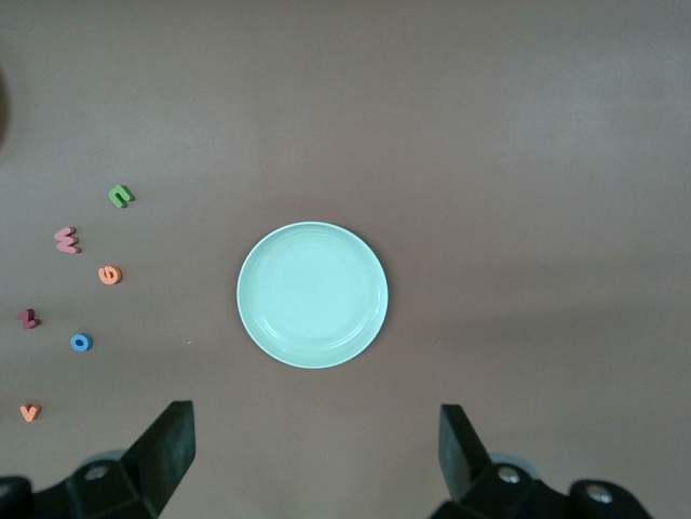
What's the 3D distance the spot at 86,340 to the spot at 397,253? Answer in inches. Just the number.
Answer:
17.8
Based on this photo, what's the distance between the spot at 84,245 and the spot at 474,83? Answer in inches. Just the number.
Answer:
22.0
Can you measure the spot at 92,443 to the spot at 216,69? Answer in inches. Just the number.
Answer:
22.3
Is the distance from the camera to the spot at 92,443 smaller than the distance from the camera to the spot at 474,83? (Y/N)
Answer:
N.
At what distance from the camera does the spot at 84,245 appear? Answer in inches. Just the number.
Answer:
22.3
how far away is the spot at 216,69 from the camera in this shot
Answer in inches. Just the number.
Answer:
20.6
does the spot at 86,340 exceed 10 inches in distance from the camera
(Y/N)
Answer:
Y.
